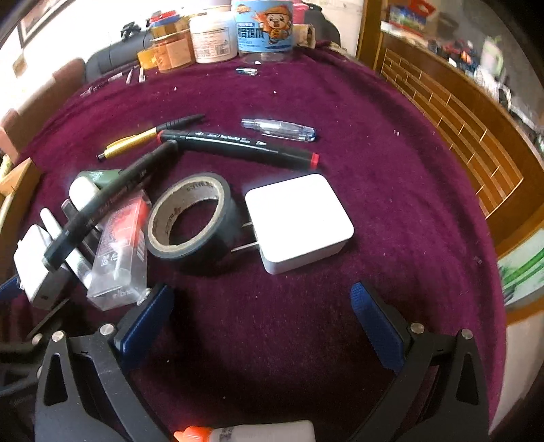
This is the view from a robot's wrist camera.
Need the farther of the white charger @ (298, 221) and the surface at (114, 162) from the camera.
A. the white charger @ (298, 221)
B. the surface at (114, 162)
B
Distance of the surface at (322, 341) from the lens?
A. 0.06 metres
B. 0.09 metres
B
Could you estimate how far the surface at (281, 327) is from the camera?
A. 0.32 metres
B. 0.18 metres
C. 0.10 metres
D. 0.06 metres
C
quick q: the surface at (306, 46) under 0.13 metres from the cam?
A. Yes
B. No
B
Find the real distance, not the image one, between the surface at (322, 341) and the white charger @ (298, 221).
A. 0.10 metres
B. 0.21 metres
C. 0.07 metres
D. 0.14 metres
C
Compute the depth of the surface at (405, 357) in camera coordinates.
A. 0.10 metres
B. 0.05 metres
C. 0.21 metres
B
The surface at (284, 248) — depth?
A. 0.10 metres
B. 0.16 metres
A
